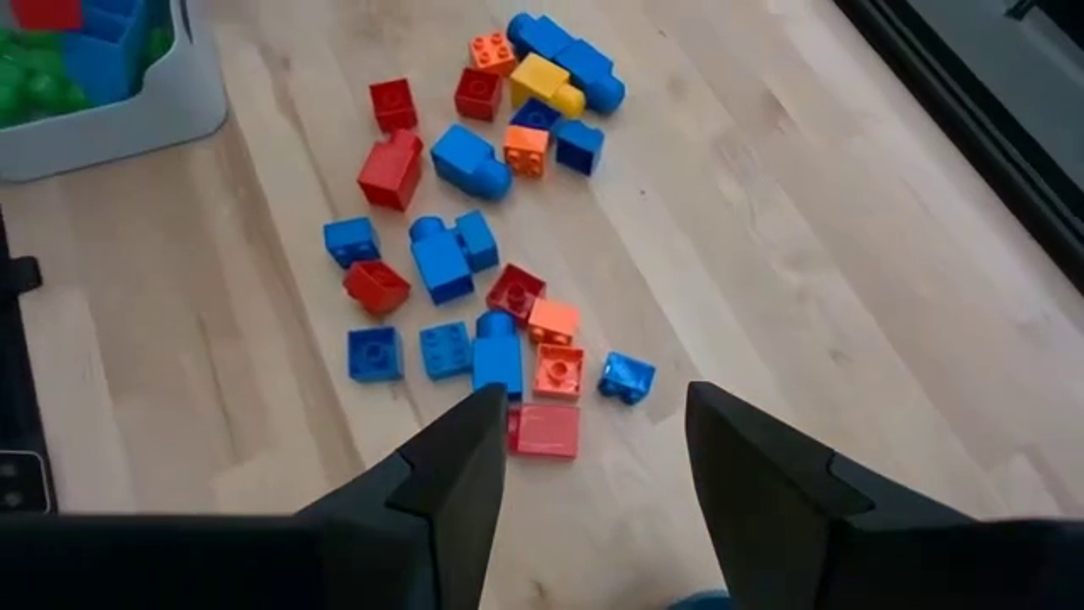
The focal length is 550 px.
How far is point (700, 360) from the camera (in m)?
0.39
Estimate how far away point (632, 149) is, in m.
0.45
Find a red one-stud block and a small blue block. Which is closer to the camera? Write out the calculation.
Red one-stud block: at (393, 102), depth ≈ 43.5 cm
Small blue block: at (375, 346), depth ≈ 36.9 cm
Depths: 36.9 < 43.5
Closer to the camera: small blue block
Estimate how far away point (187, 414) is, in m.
0.37
